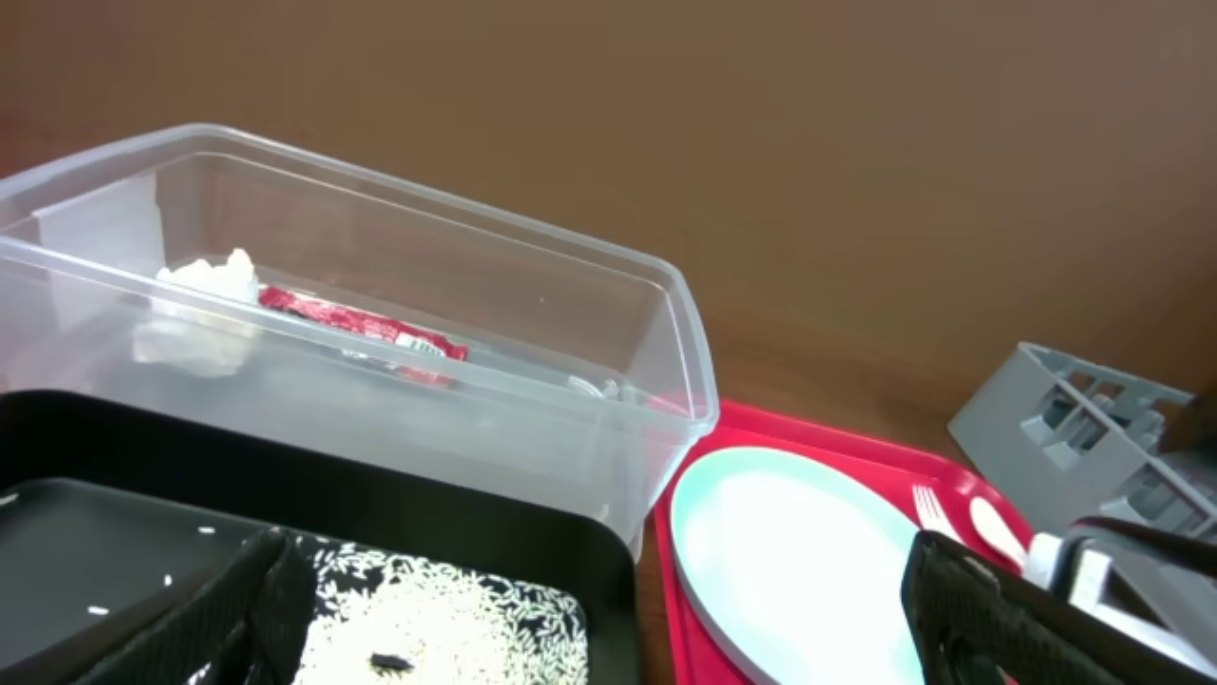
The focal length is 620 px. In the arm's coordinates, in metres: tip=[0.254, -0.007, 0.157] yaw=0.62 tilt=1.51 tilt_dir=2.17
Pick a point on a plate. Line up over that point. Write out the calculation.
Plate: pixel (792, 543)
Going straight down, the gripper lands: below the picture
Error right in the picture ~ 0.167 m
Error up in the picture ~ 0.195 m
Picture right, in the arm's axes = (cos(yaw), sin(yaw)) = (cos(0.62), sin(0.62)) = (0.814, 0.581)
Picture up, in the arm's axes = (-sin(yaw), cos(yaw)) = (-0.581, 0.814)
Move = error right * picture right + error up * picture up = 0.167 * (0.814, 0.581) + 0.195 * (-0.581, 0.814) = (0.023, 0.256) m
Target = tip + move = (0.254, -0.007) + (0.023, 0.256) = (0.277, 0.249) m
Length of the move = sqrt(0.023**2 + 0.256**2) = 0.257 m
Lined up before moving (within 0.02 m)? 0.257 >= 0.02, so no
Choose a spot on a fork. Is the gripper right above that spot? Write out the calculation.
Fork: pixel (932, 514)
Going straight down, the gripper lands: below the picture
Error right in the picture ~ 0.292 m
Error up in the picture ~ 0.254 m
Picture right, in the arm's axes = (cos(yaw), sin(yaw)) = (cos(0.62), sin(0.62)) = (0.814, 0.581)
Picture up, in the arm's axes = (-sin(yaw), cos(yaw)) = (-0.581, 0.814)
Move = error right * picture right + error up * picture up = 0.292 * (0.814, 0.581) + 0.254 * (-0.581, 0.814) = (0.090, 0.376) m
Target = tip + move = (0.254, -0.007) + (0.090, 0.376) = (0.344, 0.369) m
Length of the move = sqrt(0.090**2 + 0.376**2) = 0.387 m
Lined up (within 0.02 m)? 0.387 >= 0.02, so no
